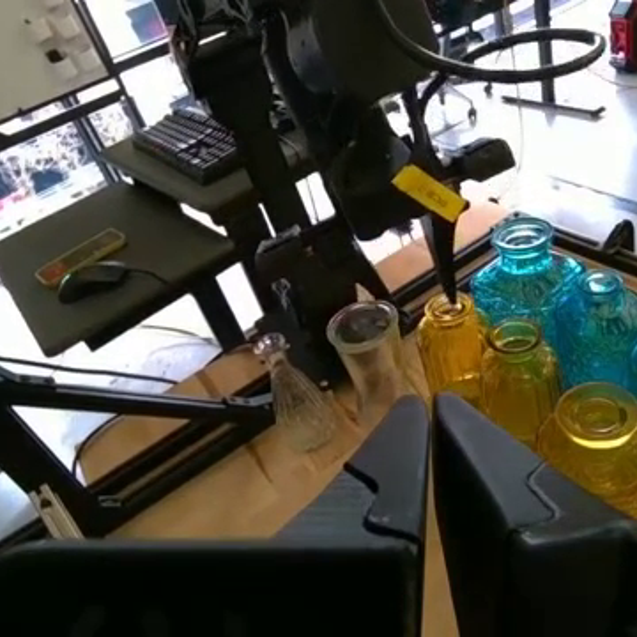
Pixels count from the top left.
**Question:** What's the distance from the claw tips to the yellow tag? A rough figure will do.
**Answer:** Measured from the fingertips, the yellow tag is 25cm away.

